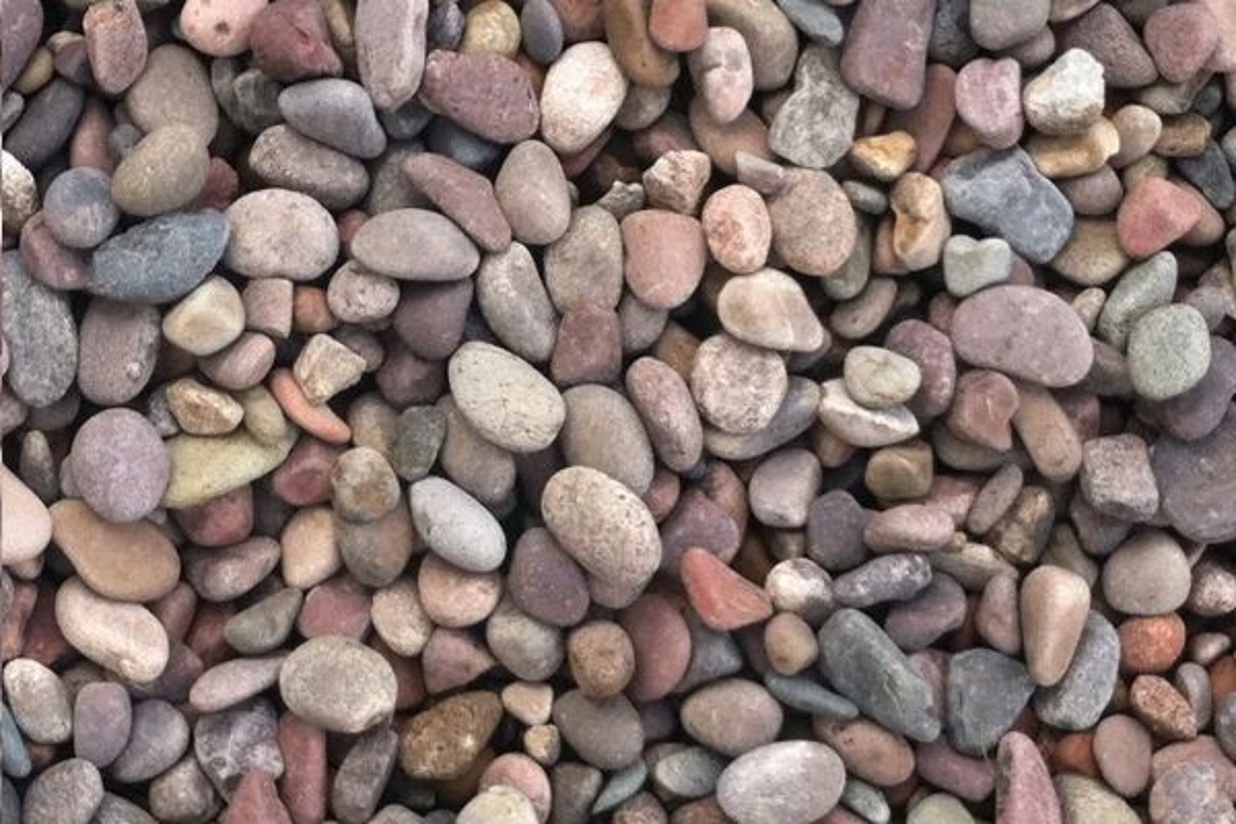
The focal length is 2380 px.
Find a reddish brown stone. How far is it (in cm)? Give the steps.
Position in the image: (656, 645)
Edge pixels: (654, 594), (658, 699)
Size in the image = √((658 − 654)² + (699 − 594)²) = 105 px
Real size ≈ 2.6 cm
Distance from the camera = focal length × real size / size in the image = 2380 × 2.6 / 105 = 58.9 cm
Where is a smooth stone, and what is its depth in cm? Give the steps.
Position in the image: (1022, 334)
Edge pixels: (954, 314), (1092, 357)
Size in the image = √((1092 − 954)² + (357 − 314)²) = 145 px
Real size ≈ 3.6 cm
Distance from the camera = focal length × real size / size in the image = 2380 × 3.6 / 145 = 59.1 cm
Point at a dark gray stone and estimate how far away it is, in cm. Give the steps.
Position in the image: (159, 258)
Edge pixels: (87, 287), (229, 229)
Size in the image = √((229 − 87)² + (287 − 229)²) = 153 px
Real size ≈ 3.6 cm
Distance from the camera = focal length × real size / size in the image = 2380 × 3.6 / 153 = 56.0 cm
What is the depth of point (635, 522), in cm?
56.8
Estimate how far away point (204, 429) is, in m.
0.578
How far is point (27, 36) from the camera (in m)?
0.579
